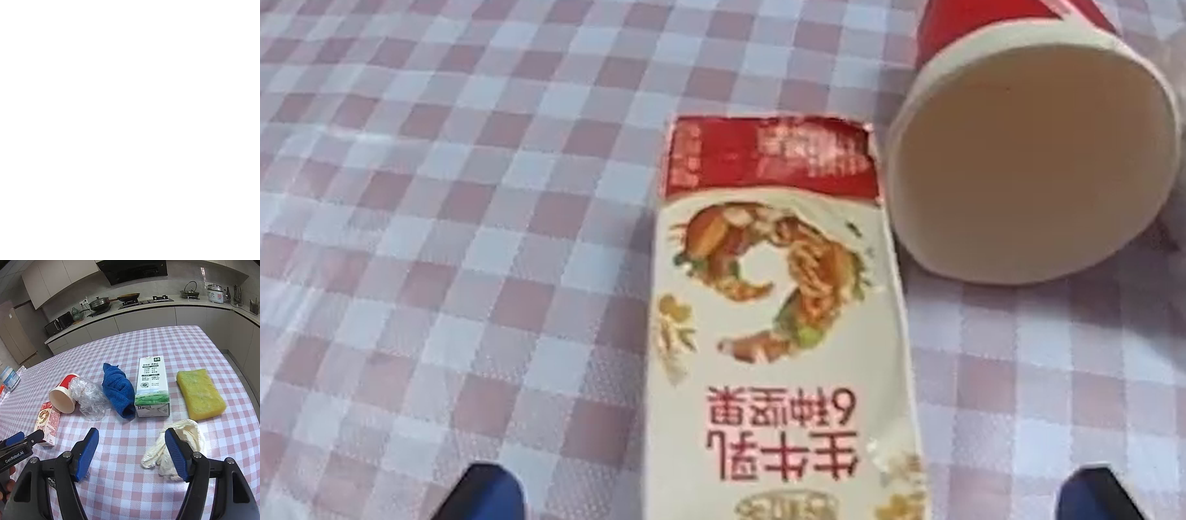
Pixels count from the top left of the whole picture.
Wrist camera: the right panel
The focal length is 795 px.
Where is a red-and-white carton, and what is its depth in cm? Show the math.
Position in the image: (787, 369)
Edges: (649, 365), (911, 361)
Span in pixels = √((911 - 649)² + (365 - 361)²) = 262 px
Actual span ≈ 5.0 cm
Depth = focal length × actual span / span in pixels = 795 × 5.0 / 262 = 15.2 cm
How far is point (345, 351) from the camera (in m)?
0.18
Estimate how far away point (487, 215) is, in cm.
21.0
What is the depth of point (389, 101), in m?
0.24
